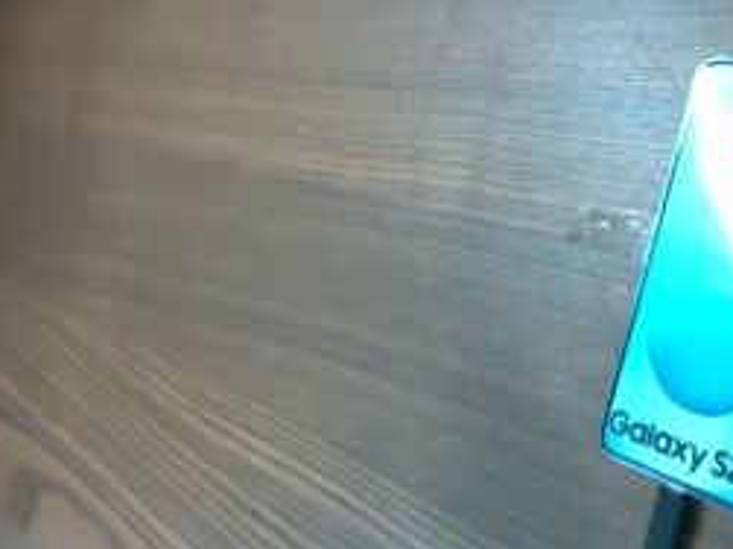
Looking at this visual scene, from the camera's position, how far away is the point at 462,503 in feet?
1.273

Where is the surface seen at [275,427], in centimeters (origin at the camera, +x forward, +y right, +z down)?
(49.1, -4.2, 7.7)

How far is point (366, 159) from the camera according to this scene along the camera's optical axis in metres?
0.468

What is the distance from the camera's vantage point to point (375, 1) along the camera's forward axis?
19.03 inches

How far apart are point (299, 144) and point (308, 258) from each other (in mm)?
63

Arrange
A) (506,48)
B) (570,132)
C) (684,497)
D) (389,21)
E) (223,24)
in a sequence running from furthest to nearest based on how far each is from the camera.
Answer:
1. (223,24)
2. (389,21)
3. (506,48)
4. (570,132)
5. (684,497)

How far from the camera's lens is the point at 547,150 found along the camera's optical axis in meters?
0.381

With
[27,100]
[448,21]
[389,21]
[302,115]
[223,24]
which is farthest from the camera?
[27,100]

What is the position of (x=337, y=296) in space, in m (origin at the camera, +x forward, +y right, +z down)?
(0.470, -0.012, 0.011)

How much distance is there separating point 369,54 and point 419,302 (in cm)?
13.4

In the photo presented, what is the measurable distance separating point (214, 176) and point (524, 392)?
0.266 m

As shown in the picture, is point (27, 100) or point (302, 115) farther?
point (27, 100)

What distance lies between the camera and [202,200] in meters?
0.576

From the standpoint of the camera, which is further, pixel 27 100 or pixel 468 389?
pixel 27 100

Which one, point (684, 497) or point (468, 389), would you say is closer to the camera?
point (684, 497)

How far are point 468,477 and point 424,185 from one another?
0.436 ft

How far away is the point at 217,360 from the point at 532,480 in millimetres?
229

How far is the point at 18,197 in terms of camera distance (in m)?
0.772

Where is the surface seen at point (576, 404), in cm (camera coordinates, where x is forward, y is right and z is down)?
(35.1, 8.0, 4.9)

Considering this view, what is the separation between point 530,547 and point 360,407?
116 millimetres

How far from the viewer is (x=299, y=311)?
0.491 metres

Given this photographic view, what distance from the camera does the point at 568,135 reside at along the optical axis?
374mm

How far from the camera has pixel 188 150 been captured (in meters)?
0.597
